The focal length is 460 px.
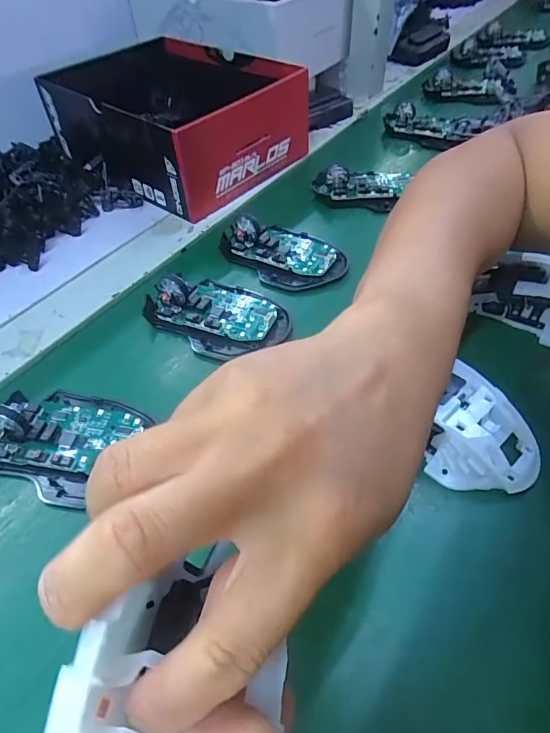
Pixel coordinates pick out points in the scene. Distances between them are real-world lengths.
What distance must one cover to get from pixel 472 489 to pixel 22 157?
560 millimetres

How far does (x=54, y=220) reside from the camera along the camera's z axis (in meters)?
0.437

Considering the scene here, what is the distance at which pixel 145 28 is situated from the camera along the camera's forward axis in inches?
23.42

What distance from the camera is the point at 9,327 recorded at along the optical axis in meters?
0.372

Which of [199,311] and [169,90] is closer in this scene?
[199,311]

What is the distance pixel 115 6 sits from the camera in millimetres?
591

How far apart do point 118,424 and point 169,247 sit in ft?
0.656

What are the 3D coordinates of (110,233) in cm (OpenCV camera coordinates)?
(-16.5, -13.4, 45.8)

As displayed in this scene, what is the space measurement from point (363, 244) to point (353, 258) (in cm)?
2.4

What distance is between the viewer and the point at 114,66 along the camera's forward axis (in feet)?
1.937

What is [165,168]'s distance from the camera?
0.429 m

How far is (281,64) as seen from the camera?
0.493m

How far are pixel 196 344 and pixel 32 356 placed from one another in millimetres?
127

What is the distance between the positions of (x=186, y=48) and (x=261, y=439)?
2.052ft

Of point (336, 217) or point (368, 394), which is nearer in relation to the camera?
point (368, 394)

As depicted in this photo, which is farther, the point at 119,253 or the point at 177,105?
the point at 177,105

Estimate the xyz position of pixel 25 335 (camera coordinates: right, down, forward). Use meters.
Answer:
(-0.200, -0.025, 0.364)

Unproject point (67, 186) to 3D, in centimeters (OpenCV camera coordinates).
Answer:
(-22.3, -19.3, 48.9)

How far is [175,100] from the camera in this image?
61.0 centimetres

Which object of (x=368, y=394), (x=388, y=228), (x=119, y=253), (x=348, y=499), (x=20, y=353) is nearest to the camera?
(x=348, y=499)

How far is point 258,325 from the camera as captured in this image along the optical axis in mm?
347

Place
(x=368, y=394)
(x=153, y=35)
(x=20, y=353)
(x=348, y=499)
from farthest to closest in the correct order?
(x=153, y=35)
(x=20, y=353)
(x=368, y=394)
(x=348, y=499)

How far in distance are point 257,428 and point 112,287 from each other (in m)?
0.315
